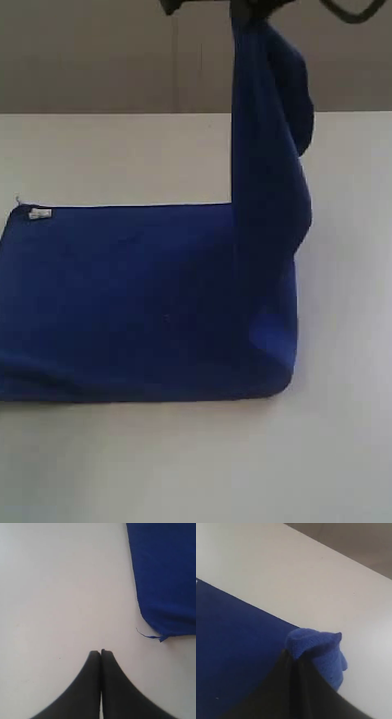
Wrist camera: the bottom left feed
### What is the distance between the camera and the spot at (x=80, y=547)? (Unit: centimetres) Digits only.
36.9

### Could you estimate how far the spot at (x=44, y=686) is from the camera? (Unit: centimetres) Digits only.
31.5

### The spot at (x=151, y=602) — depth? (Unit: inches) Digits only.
13.5

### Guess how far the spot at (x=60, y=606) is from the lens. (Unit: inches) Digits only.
13.5

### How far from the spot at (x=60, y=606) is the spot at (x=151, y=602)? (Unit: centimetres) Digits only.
15.6

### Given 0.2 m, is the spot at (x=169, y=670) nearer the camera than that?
no

